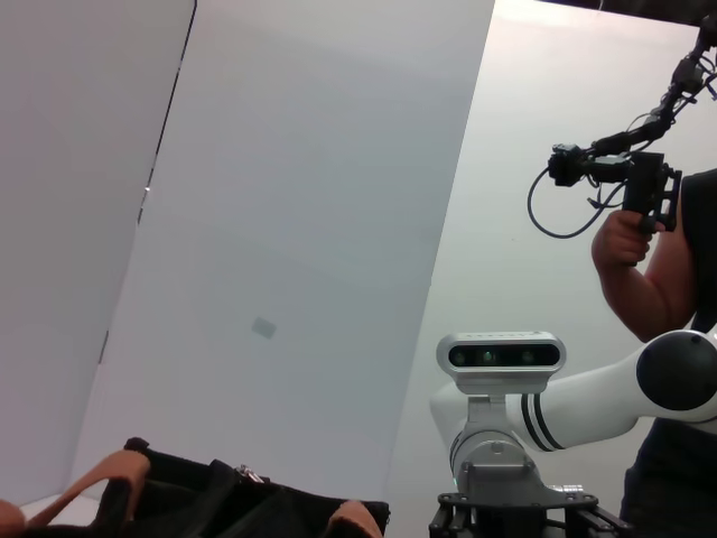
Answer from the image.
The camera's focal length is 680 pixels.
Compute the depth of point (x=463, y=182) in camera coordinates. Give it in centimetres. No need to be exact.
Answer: 207
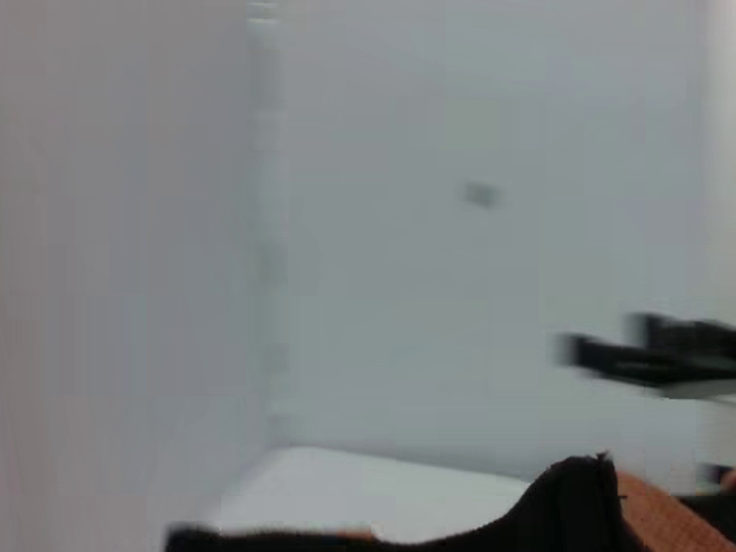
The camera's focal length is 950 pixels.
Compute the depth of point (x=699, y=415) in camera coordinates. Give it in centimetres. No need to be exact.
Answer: 89
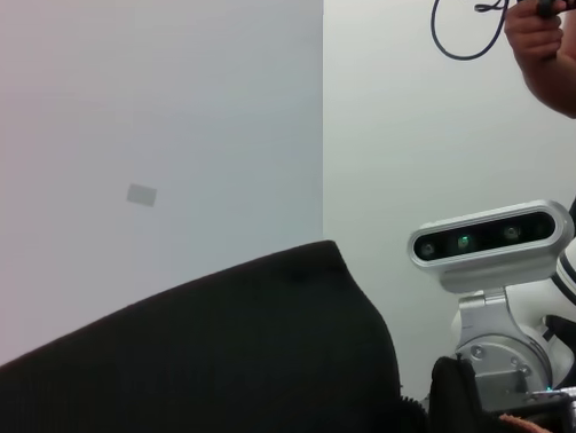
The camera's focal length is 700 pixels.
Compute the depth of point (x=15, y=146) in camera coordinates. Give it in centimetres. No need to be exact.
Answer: 75
